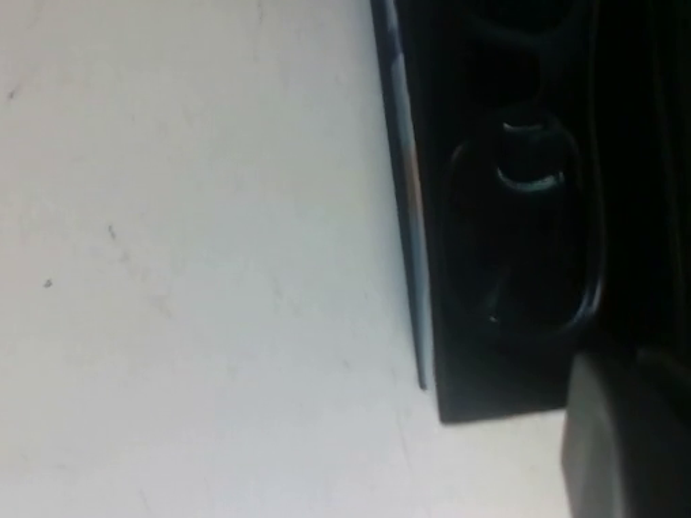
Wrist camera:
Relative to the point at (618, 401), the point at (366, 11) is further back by 5 in.
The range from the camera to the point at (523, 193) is 8 in.
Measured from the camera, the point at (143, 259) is 9 in away.
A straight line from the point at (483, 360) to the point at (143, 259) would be 4 in long.
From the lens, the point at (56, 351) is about 9 in away.
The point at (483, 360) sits 8 in from the camera.
